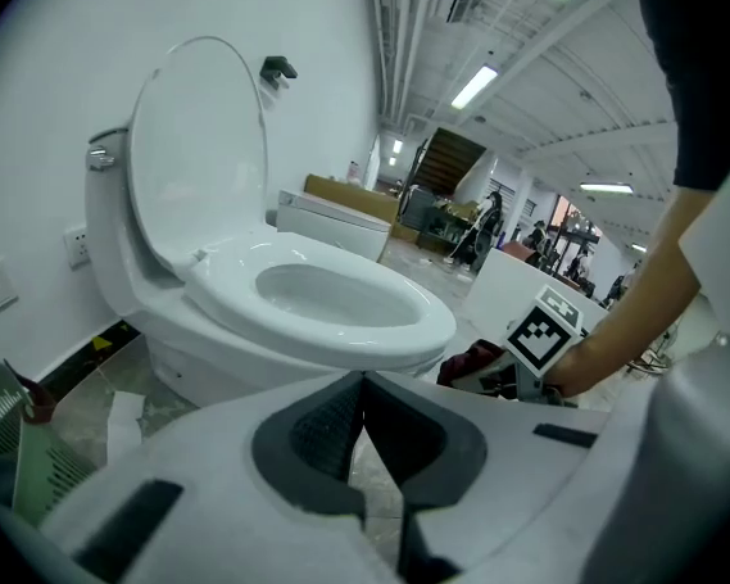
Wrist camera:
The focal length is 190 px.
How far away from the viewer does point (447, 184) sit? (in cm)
436 cm

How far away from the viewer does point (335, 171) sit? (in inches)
82 in

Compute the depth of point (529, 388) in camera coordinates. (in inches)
7 in

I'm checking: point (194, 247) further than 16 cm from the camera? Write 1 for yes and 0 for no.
1

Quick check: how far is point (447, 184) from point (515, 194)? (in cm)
170 cm

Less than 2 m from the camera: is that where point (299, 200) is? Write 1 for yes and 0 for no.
1

